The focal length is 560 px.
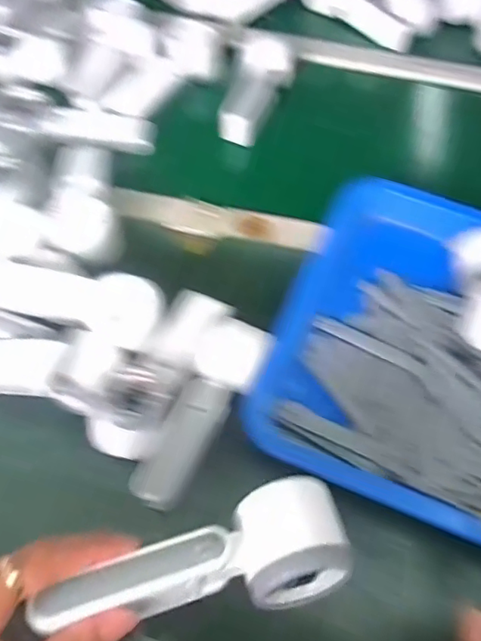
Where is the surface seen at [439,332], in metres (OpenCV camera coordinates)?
(0.187, 0.011, 0.515)

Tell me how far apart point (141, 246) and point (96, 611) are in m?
0.384

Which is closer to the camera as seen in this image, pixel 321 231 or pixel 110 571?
pixel 110 571

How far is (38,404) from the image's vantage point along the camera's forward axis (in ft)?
1.769

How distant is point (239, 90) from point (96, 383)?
417mm

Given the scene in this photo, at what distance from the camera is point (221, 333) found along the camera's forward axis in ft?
1.588

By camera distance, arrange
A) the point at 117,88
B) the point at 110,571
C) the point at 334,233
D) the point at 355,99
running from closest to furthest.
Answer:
1. the point at 110,571
2. the point at 334,233
3. the point at 117,88
4. the point at 355,99

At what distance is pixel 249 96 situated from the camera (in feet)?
2.251

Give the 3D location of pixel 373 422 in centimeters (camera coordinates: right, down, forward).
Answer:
(11.7, 9.0, 48.6)

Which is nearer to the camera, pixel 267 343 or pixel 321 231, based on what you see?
pixel 267 343

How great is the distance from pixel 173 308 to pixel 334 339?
0.153 m

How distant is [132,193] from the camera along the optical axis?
59.4 centimetres

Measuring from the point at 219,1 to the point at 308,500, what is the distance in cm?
75.7

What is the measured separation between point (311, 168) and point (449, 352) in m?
0.623

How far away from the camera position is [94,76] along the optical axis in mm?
718

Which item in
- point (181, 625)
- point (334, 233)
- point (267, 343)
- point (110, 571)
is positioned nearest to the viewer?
point (110, 571)

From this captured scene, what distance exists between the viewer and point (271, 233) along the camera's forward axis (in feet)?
1.925

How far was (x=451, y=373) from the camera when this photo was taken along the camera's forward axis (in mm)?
495

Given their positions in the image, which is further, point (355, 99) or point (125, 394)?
point (355, 99)

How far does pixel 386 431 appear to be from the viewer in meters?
0.481

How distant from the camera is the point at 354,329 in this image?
52.5cm

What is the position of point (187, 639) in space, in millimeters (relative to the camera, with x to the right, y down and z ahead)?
(-39, 233, 420)

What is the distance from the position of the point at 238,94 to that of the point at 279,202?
363 millimetres
